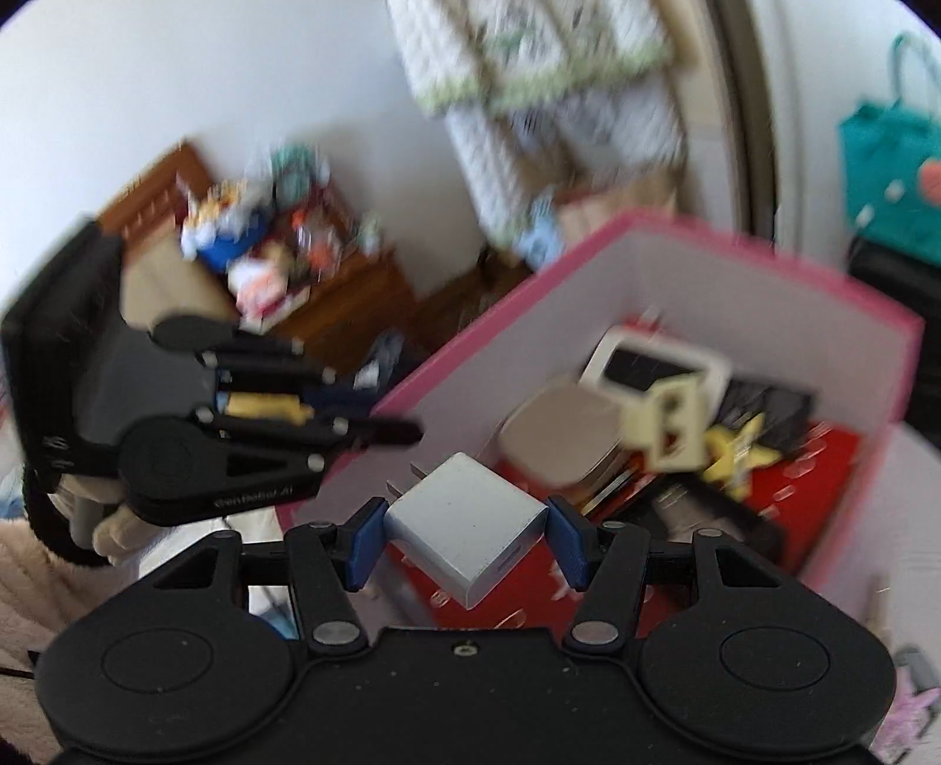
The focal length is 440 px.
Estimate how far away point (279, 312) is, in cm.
102.0
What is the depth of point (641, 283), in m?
0.30
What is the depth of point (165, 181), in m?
0.94
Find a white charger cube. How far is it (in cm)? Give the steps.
Position in the image: (465, 524)
Endpoints: (422, 570), (503, 479)
Size in the image = √((503 − 422)² + (570 − 479)²) = 122 px
Real size ≈ 3.8 cm
Depth = focal length × real size ÷ size in the image = 440 × 3.8 ÷ 122 = 13.7 cm
